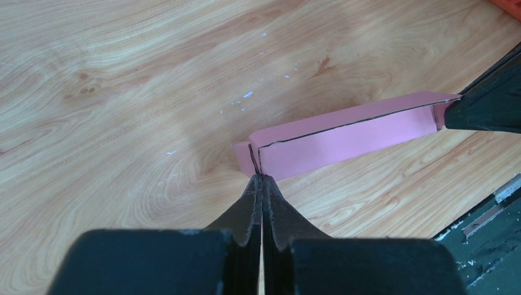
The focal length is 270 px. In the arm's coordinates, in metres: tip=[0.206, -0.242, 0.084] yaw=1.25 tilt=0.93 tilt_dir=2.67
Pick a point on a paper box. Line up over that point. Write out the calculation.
Paper box: pixel (344, 138)
Spot straight below the gripper: (245, 173)
Error right in the image ≈ 0.045 m
Error up in the image ≈ 0.024 m
Image right, in the arm's axes = (cos(yaw), sin(yaw)) = (cos(1.25), sin(1.25)) = (0.315, 0.949)
Image up, in the arm's axes = (-sin(yaw), cos(yaw)) = (-0.949, 0.315)
Move = error right * image right + error up * image up = 0.045 * (0.315, 0.949) + 0.024 * (-0.949, 0.315) = (-0.009, 0.050) m
Target = tip + move = (0.206, -0.242) + (-0.009, 0.050) = (0.197, -0.192) m
Distance to move = sqrt((-0.009)^2 + 0.050^2) = 0.051 m
Lined up before the move (within 0.02 m)? 0.051 >= 0.02, so no
